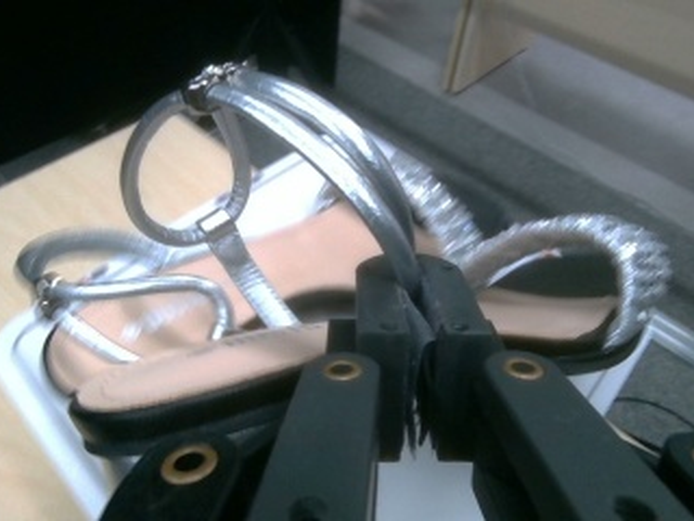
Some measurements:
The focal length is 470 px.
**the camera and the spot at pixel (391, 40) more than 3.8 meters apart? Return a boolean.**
false

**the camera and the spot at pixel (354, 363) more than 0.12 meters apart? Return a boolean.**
false

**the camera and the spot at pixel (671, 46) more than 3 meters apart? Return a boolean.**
false

